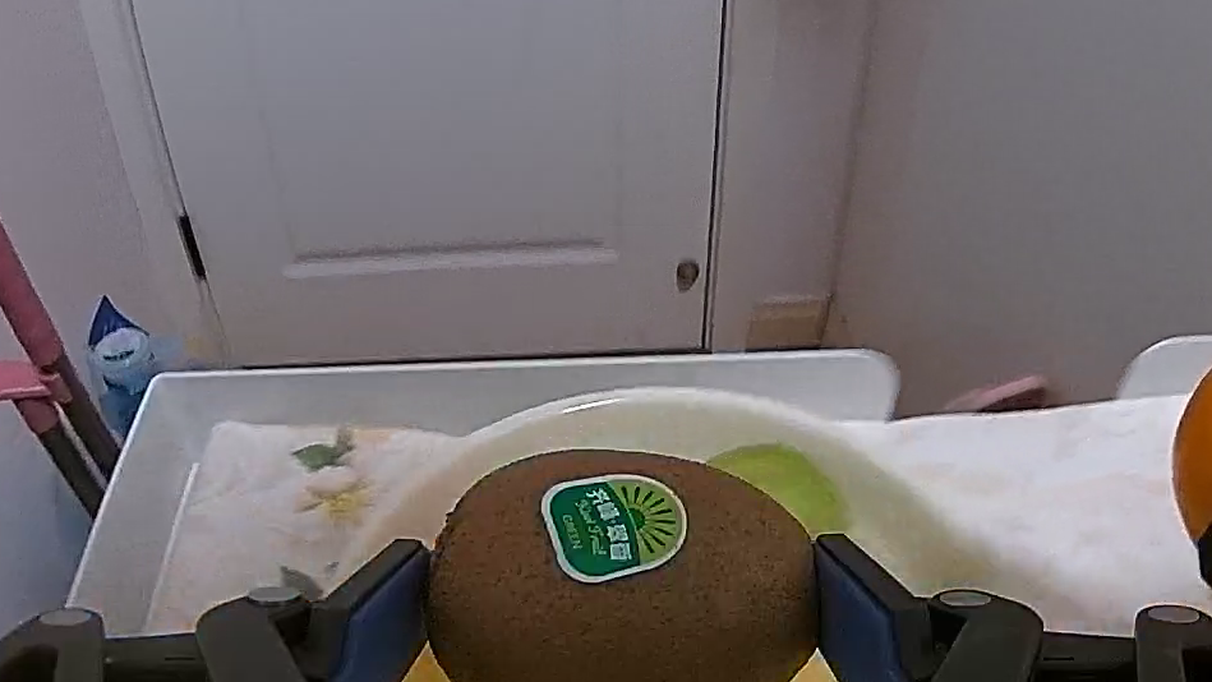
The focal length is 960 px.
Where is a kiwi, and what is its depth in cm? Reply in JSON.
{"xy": [622, 593], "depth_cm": 12.5}
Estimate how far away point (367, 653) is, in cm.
11.2
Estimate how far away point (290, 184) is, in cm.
123.8
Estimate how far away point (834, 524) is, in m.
0.267
